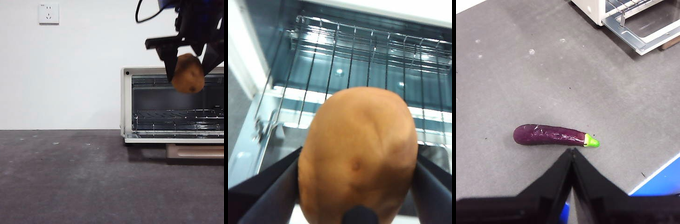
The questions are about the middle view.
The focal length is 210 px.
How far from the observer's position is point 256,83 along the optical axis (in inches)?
9.90

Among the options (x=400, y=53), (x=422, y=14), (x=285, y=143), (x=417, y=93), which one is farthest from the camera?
(x=400, y=53)

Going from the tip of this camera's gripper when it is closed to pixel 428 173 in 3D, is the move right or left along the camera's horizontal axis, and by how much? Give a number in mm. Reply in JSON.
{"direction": "right", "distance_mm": 30}

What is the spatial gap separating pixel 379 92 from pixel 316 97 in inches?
7.01

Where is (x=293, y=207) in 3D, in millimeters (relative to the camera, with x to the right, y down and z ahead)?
(-24, 50, 112)

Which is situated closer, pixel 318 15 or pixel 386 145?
pixel 386 145

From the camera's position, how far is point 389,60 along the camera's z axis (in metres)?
0.339

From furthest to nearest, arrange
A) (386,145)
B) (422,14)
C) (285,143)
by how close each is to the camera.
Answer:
(285,143) > (422,14) > (386,145)

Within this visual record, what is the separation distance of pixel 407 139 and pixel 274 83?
212 millimetres

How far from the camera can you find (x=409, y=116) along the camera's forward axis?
9.5 centimetres

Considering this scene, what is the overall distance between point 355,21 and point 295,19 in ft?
0.295

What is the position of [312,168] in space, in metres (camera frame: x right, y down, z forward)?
(-0.012, 0.024, 0.091)

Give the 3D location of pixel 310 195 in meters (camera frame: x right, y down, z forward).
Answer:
(-0.012, 0.036, 0.091)

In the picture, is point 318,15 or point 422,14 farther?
point 318,15

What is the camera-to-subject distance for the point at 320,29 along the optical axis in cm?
33.0

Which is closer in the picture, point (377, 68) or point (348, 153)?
point (348, 153)

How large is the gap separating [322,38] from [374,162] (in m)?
0.288

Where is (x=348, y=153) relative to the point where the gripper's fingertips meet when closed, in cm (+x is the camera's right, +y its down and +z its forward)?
(-0.7, -0.9, -4.9)

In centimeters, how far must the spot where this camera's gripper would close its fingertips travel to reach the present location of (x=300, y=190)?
4.6

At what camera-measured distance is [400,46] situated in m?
0.334

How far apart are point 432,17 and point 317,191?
0.131 m

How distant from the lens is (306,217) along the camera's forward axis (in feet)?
0.317

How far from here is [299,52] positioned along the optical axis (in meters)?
0.337

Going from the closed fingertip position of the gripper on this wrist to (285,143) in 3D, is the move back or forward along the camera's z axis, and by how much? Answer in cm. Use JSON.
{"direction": "forward", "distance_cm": 16.0}

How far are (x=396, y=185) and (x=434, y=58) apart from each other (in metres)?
0.295

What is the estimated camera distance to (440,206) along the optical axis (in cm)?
8.6

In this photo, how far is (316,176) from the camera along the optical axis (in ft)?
0.290
